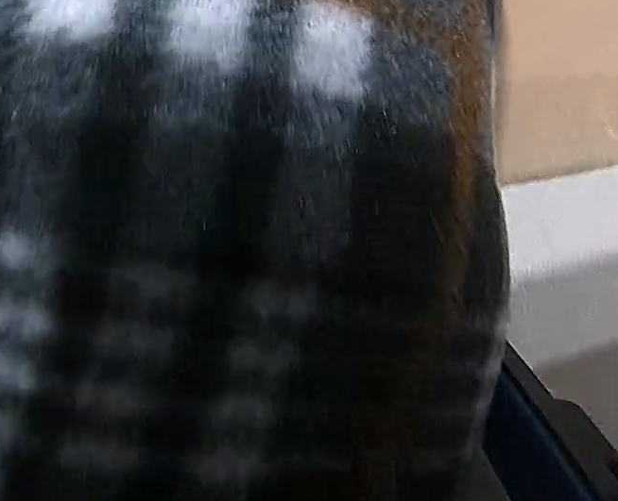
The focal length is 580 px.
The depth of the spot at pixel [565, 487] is 3.2 inches.
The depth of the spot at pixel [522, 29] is 5.7 inches.
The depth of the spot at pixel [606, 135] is 5.0 inches.
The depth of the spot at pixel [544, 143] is 5.3 inches.
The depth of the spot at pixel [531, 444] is 3.6 inches.
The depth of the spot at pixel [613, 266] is 4.7 inches.
